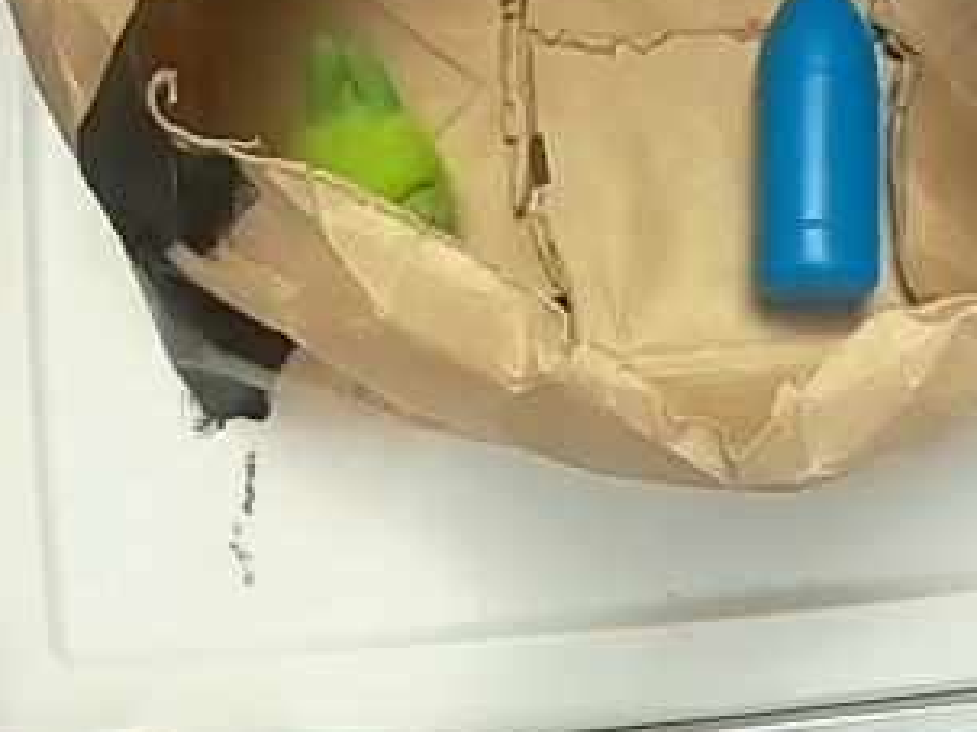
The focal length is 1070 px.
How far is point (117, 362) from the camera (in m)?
0.30
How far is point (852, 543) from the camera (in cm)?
28.9
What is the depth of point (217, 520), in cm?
29.5
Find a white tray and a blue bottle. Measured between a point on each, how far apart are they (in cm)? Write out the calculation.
White tray: pixel (675, 565), depth ≈ 29.0 cm
Blue bottle: pixel (820, 130), depth ≈ 27.1 cm
Difference in the image plane ≈ 11.9 cm
Depth difference = 29.0 - 27.1 = 1.9 cm
Straight-line distance = √(difference in the image plane² + depth difference²) = √(11.9² + 1.9²) = 12.1 cm
